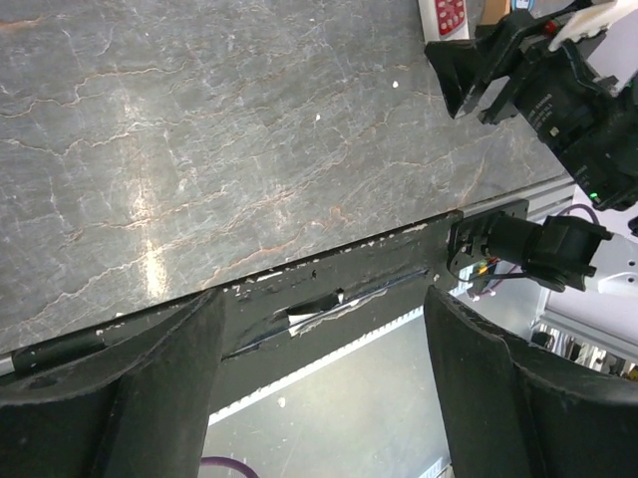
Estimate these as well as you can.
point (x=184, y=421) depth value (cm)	10.4
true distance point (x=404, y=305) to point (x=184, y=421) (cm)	44.1
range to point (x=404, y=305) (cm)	52.2
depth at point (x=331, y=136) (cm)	37.3
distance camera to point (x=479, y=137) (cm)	53.0
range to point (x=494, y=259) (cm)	64.9
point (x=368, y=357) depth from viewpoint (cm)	50.9
